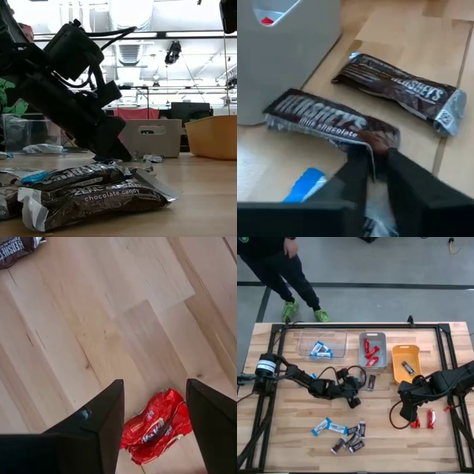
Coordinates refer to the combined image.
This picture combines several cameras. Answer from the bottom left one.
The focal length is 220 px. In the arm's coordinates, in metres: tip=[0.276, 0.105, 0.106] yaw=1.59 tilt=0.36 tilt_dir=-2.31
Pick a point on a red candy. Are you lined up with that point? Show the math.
Red candy: pixel (155, 427)
Spot straight below the gripper: (180, 360)
Offset right in the image ≈ -0.021 m
Offset up in the image ≈ -0.066 m
Image right, in the arm's axes = (cos(yaw), sin(yaw)) = (cos(1.59), sin(1.59)) = (-0.019, 1.000)
Image up, in the arm's axes = (-sin(yaw), cos(yaw)) = (-1.000, -0.019)
Move = offset right × image right + offset up × image up = -0.021 × (-0.019, 1.000) + (-0.066) × (-1.000, -0.019) = (0.066, -0.020) m
Goal = tip + move = (0.276, 0.105) + (0.066, -0.020) = (0.342, 0.085) m
Length of the move = √(0.066² + (-0.020)²) = 0.069 m
Lined up (within 0.02 m)? 0.069 ≥ 0.02, so no
